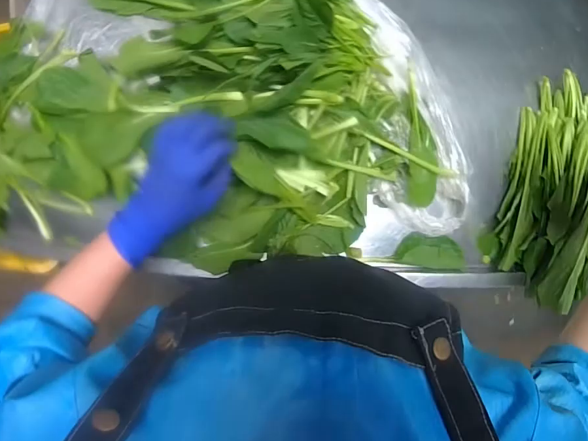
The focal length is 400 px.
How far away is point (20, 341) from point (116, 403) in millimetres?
153

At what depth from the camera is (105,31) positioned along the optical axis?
0.507m

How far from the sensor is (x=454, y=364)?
0.793ft

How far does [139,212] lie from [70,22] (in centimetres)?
37.8

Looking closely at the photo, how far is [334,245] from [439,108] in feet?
0.776

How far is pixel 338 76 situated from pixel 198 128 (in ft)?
0.711

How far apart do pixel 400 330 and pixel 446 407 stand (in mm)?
64

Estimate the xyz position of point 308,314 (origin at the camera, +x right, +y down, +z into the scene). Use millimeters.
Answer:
(12, 61, 263)

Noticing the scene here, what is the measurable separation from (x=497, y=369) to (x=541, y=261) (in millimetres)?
308

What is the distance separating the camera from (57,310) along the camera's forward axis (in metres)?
0.316

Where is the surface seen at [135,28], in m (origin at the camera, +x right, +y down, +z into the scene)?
(-0.219, -0.281, 0.505)

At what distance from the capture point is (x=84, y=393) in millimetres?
194

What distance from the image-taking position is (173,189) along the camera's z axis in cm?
36.2

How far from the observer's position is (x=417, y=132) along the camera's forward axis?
51.2cm

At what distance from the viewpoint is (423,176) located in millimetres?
513

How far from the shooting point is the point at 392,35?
0.523 meters

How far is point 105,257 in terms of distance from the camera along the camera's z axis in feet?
1.185

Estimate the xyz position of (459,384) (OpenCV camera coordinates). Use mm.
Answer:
(112, 103, 229)
